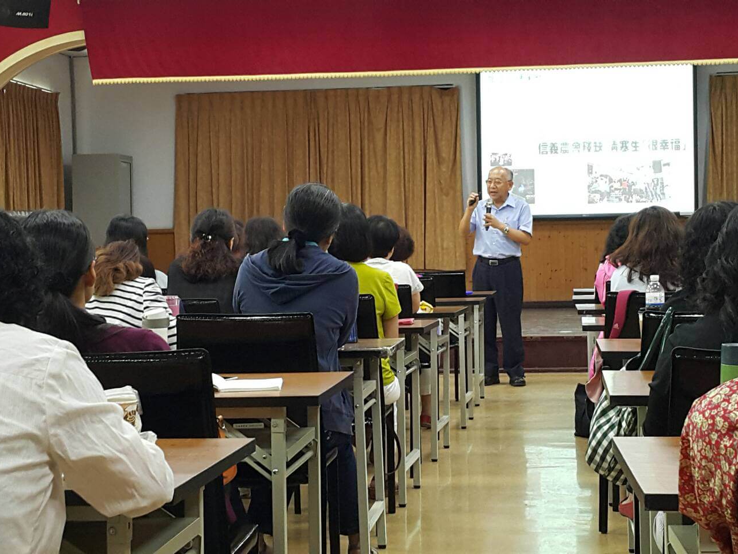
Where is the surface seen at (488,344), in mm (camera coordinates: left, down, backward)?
(-859, 486, -7285)

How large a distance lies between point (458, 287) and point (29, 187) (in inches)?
231

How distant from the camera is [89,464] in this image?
4.63 feet

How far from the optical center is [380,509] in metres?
3.56

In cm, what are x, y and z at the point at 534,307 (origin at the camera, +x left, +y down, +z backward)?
(-179, 33, -1097)

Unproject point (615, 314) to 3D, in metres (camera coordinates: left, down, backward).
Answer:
(-1.01, 0.15, -4.13)

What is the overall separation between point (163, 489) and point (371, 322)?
243 cm

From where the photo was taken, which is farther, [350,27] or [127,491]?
[350,27]

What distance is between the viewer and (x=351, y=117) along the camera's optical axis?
11.2 meters

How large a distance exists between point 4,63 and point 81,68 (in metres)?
4.44

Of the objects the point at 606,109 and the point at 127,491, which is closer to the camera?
the point at 127,491

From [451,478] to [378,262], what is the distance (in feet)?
3.78

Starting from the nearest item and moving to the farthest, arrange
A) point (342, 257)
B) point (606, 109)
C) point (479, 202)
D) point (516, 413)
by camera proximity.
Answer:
point (342, 257), point (516, 413), point (479, 202), point (606, 109)

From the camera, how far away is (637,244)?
426 cm

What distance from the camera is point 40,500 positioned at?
55.2 inches

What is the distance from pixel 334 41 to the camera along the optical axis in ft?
22.2

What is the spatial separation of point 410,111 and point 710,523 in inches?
394

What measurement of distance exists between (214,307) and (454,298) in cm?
269

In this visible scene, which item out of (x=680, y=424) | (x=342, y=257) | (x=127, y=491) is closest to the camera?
(x=127, y=491)

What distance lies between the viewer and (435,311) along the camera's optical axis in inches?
209

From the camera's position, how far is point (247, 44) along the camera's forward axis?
681 centimetres

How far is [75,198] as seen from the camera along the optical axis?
11.1 meters

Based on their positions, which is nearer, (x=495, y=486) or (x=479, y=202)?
(x=495, y=486)
